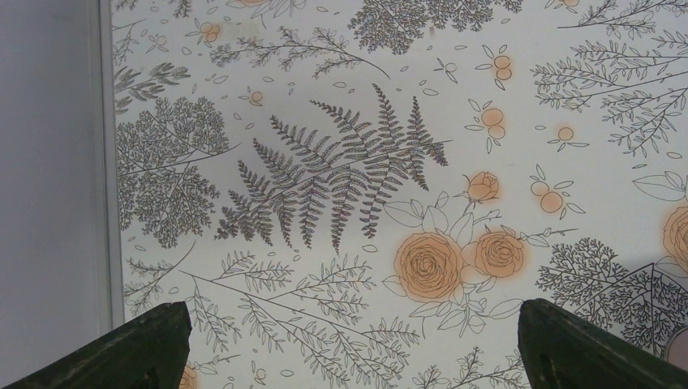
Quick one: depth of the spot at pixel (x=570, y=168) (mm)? About 203 mm
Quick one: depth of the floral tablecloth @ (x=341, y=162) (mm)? About 226 mm
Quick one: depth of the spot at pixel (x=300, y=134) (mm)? About 234 mm
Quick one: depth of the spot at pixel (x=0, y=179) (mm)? About 245 mm
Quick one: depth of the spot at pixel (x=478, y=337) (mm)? About 197 mm
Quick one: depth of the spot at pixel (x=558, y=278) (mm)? About 195 mm
